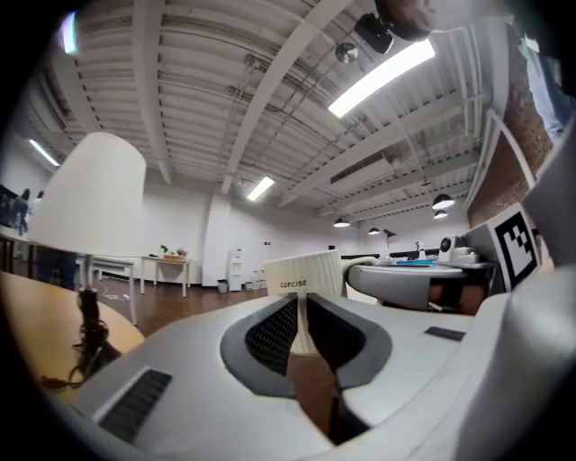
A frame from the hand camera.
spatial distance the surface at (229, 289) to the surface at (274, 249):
5.4 ft
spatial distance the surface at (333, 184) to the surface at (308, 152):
3.0 ft
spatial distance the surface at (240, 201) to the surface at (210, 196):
2.6 ft
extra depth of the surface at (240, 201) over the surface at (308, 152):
3.8 ft
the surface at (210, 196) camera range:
10.1 ft
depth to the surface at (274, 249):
12.8 ft
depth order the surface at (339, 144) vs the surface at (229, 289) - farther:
the surface at (229, 289)
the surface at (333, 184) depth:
9.4 ft
